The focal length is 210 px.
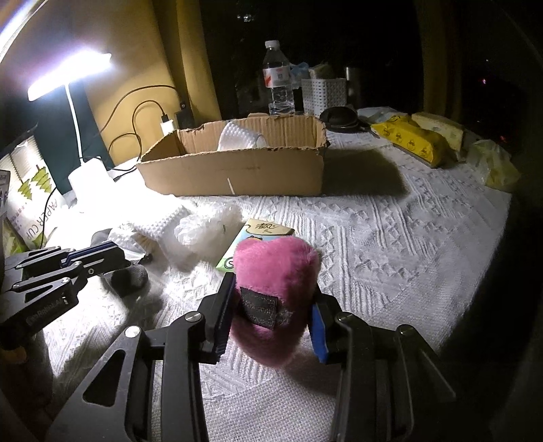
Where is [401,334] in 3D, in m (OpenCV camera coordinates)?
(0.051, 0.043, 0.060)

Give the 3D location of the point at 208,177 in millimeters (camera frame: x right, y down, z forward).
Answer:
(-76, -56, 251)

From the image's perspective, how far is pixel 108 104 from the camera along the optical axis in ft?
1.034

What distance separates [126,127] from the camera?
1.238 feet

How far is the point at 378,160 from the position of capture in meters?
0.302

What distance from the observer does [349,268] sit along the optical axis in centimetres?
16.9

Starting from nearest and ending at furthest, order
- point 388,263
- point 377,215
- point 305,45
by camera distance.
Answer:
point 388,263, point 377,215, point 305,45

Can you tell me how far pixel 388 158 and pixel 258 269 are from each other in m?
0.323

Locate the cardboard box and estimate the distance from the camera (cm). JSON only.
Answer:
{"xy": [234, 169], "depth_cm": 23.5}

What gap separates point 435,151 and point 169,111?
55.4 centimetres

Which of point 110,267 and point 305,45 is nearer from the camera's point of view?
point 110,267

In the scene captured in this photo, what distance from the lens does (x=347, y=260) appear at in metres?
0.175

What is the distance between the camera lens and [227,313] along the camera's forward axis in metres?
0.085

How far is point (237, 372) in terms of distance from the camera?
0.115m

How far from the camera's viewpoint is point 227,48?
41.3cm

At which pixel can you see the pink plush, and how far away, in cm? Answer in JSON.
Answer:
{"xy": [277, 299], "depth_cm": 8.8}

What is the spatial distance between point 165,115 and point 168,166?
9.22 inches

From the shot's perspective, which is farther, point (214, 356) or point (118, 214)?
point (118, 214)

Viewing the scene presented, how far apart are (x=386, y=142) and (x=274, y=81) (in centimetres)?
27.8
